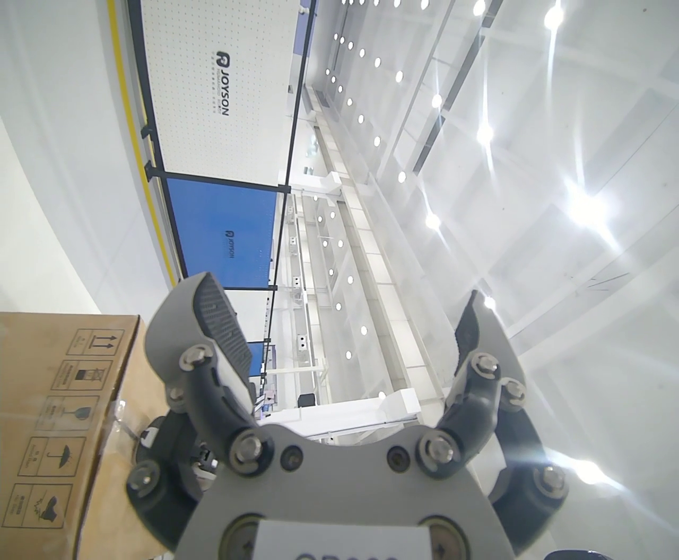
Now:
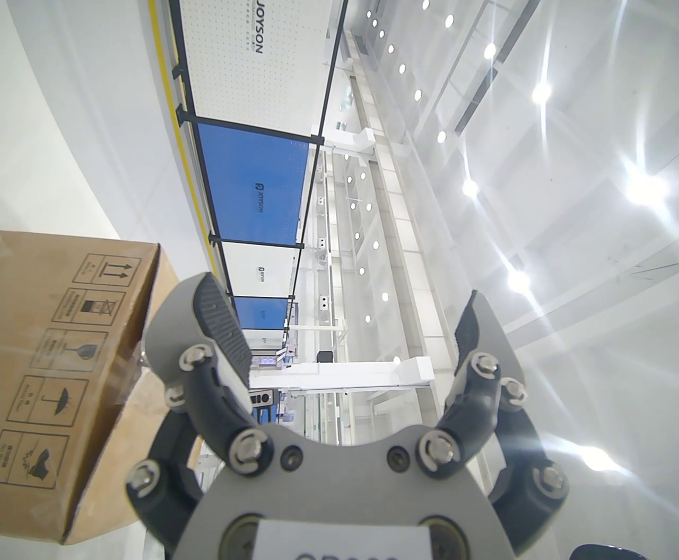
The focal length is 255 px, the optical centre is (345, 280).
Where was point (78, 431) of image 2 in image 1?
[79, 479]
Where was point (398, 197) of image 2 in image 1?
[367, 232]
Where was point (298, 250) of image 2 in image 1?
[271, 292]
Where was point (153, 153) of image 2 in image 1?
[122, 208]
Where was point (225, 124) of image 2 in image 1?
[195, 178]
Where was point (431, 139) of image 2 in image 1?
[393, 179]
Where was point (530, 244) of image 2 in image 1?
[491, 268]
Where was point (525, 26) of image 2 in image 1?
[465, 76]
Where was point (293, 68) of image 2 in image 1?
[258, 128]
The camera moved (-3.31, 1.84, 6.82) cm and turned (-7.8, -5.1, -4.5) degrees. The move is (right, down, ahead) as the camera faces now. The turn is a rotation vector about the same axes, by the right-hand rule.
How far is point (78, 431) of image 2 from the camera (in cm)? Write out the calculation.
Match in image 1: (79, 479)
Lens distortion: too large to triangulate
Depth by eye: about 15.4 cm
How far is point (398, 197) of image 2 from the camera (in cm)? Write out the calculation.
Match in image 1: (367, 232)
Lens distortion: small
With the camera's turn undone = (367, 232) rotated by (7.8, 5.1, 4.5) degrees = (397, 197)
Parallax in x = 397 - 398 = -1 px, too small to triangulate
Depth by eye: about 724.0 cm
